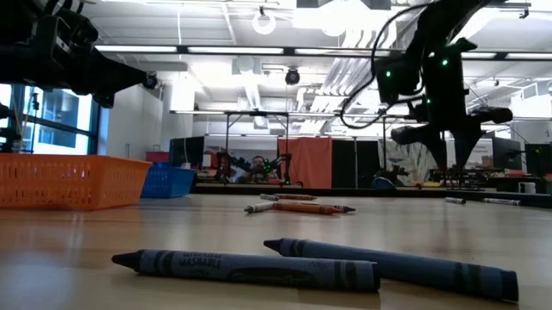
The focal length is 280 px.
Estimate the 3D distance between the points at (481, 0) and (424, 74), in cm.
13.2
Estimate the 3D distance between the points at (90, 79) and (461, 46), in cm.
54.2
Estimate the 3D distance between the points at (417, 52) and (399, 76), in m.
0.050
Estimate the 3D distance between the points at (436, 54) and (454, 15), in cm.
6.0
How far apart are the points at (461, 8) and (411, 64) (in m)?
0.106
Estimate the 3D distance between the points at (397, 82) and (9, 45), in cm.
56.2
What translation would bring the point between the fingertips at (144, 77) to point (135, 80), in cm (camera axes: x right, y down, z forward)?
-1.0, 0.7, -0.7
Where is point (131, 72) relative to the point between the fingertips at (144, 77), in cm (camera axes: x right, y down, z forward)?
-1.4, -0.3, -1.1
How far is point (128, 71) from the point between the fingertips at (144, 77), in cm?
2.3
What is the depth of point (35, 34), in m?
0.315
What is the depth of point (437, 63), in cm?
44.1
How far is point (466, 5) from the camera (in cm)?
43.7
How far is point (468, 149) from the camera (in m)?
0.476
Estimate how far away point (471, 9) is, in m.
0.435
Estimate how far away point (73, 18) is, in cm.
39.2
